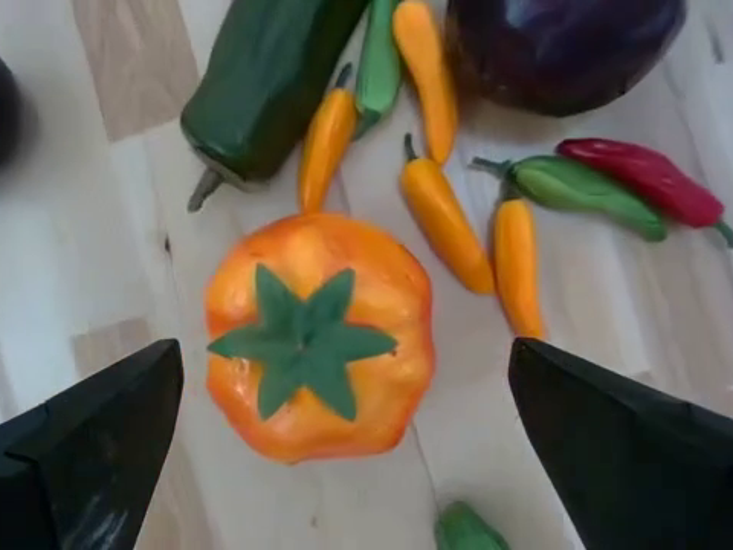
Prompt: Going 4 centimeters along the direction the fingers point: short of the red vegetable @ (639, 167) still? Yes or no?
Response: yes

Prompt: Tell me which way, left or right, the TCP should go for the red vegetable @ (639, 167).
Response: With the gripper as reference, the red vegetable @ (639, 167) sits to the right.

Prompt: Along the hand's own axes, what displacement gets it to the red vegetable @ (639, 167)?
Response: In the gripper frame, the offset from the fingertips to the red vegetable @ (639, 167) is 10.4 centimeters to the right, 3.2 centimeters up and 7.4 centimeters forward.

